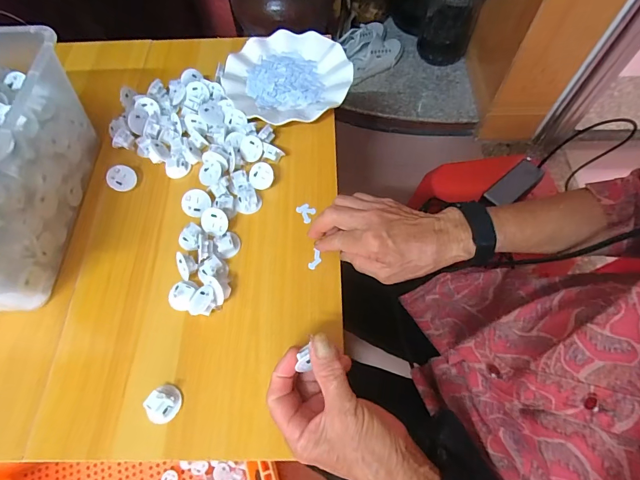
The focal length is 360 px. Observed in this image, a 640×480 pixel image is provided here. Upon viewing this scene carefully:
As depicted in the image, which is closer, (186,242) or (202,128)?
(186,242)

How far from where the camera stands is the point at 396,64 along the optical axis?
3.889 feet

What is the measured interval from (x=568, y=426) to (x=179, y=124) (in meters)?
0.52

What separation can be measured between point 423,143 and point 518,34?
1.200 ft

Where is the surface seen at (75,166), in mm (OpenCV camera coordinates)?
(-295, -89, 436)

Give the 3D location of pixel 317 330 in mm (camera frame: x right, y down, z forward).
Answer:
(-3, 95, 378)

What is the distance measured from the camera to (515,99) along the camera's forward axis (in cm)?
99.2

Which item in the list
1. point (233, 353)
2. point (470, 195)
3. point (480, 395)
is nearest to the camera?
point (480, 395)

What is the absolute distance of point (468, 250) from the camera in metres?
0.34

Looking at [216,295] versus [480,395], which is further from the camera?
[216,295]

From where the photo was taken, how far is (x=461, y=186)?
2.480ft

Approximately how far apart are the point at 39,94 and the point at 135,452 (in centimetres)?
37.8

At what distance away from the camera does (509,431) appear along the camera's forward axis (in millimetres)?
300

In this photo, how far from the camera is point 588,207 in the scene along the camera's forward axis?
347 millimetres

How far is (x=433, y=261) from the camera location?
1.128ft

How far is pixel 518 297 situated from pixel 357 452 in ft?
0.86

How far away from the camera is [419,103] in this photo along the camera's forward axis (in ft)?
3.68

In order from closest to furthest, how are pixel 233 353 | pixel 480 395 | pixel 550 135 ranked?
pixel 480 395
pixel 233 353
pixel 550 135

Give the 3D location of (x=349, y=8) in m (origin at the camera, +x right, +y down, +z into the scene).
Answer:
(0.101, -0.802, 1.255)

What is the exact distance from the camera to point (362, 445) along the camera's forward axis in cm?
26.1

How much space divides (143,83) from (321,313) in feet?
1.58

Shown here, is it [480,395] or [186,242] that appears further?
[186,242]

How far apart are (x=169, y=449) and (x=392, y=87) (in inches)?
44.40
